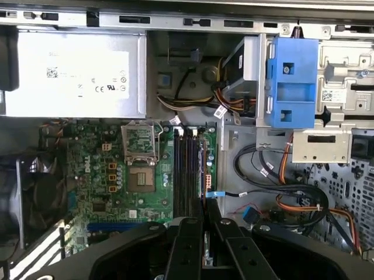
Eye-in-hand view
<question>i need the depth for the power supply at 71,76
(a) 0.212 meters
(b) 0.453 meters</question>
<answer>(a) 0.212 meters</answer>
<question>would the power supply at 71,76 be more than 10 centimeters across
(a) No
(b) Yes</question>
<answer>(a) No</answer>
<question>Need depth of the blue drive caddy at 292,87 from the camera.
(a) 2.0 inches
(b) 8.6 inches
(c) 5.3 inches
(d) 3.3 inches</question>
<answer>(b) 8.6 inches</answer>
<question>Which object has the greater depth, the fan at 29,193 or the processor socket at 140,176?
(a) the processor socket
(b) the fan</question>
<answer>(a) the processor socket</answer>
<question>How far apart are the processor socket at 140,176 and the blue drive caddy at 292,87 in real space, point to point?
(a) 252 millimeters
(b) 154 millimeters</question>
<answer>(a) 252 millimeters</answer>
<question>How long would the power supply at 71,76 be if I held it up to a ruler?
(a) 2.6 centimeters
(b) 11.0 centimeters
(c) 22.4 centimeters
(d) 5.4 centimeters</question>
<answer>(b) 11.0 centimeters</answer>
